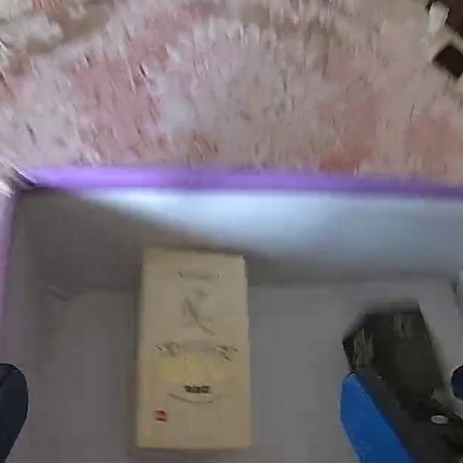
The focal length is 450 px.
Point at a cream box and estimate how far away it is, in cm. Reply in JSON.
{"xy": [194, 351], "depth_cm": 19.9}
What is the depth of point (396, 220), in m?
0.21
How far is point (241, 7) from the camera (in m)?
0.43
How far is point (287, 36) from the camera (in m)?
0.42
